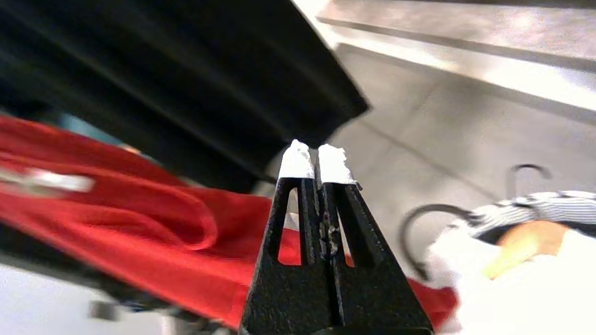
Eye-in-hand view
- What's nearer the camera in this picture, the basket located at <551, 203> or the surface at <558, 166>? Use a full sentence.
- Of the surface at <558, 166> and the basket located at <551, 203>, the one nearer the lens is the basket located at <551, 203>.
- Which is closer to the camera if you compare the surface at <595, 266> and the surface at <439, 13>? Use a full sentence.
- Checking the surface at <595, 266> against the surface at <439, 13>, the one with less depth is the surface at <595, 266>.
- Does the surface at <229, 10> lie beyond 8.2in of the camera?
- yes
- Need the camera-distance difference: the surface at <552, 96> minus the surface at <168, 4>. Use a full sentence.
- Along the optical axis, the surface at <552, 96> is offset behind the surface at <168, 4> by 13.4in.
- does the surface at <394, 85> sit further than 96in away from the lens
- no
